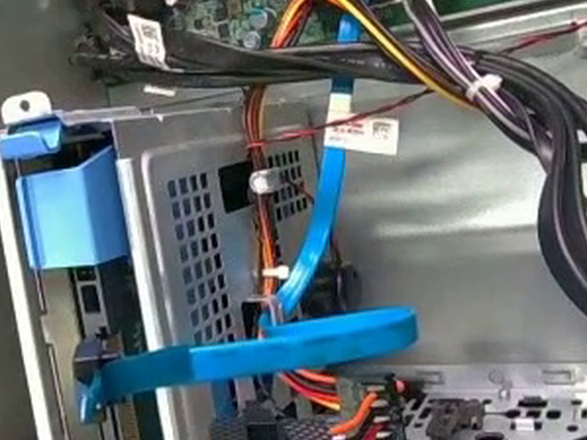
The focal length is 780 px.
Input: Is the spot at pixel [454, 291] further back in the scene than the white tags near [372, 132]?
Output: Yes
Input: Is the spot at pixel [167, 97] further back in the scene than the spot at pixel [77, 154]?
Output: Yes
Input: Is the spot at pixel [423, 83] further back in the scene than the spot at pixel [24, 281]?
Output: Yes
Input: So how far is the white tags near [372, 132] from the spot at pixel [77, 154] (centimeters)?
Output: 10.6 cm
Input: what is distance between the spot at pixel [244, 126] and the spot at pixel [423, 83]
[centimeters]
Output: 6.3 cm
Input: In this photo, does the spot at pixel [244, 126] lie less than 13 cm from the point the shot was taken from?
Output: No
